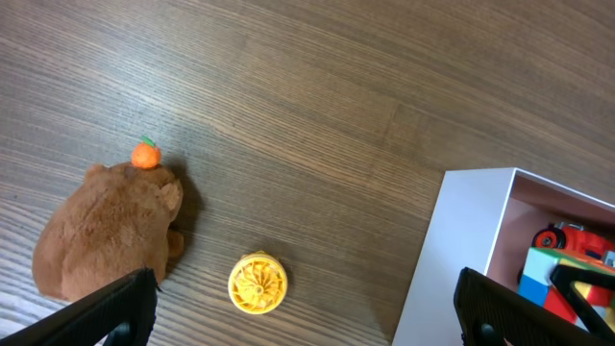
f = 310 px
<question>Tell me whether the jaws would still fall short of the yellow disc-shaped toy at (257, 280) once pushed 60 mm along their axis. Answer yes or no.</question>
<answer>Yes.</answer>
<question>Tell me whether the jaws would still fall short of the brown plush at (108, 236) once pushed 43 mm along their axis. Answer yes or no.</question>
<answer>Yes.</answer>
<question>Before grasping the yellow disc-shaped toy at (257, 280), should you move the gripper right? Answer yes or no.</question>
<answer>No.</answer>
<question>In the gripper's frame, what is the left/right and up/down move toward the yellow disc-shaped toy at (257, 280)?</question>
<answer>It's 4.4 cm left and 12.9 cm down in the gripper's frame.</answer>
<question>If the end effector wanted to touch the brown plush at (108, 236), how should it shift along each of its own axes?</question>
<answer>Measured from the fingertips in the gripper's frame, the brown plush at (108, 236) lies 12.9 cm left, 5.3 cm down and 9.1 cm forward.</answer>
